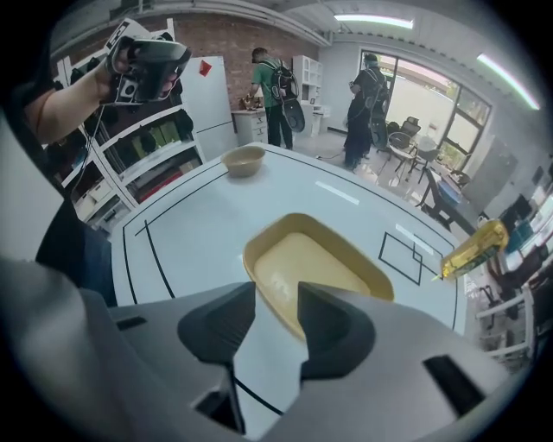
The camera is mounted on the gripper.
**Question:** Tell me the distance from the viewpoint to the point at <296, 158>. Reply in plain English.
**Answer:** The point at <296, 158> is at a depth of 15.2 inches.

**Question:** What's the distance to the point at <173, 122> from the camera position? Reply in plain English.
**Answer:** In camera coordinates, the point at <173, 122> has a depth of 41.1 inches.

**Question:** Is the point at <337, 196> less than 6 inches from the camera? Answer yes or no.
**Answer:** No.

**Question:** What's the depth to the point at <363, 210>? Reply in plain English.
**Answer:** Looking through the camera, the point at <363, 210> is about 9.6 inches away.

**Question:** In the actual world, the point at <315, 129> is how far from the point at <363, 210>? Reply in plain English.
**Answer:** The distance of the point at <315, 129> from the point at <363, 210> is about 138.9 inches.

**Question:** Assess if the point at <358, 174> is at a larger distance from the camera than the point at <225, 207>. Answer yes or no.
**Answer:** Yes.

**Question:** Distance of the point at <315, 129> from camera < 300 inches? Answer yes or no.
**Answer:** Yes.

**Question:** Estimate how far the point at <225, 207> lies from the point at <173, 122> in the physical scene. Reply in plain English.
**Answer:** A straight line from the point at <173, 122> to the point at <225, 207> would be 67.1 inches long.

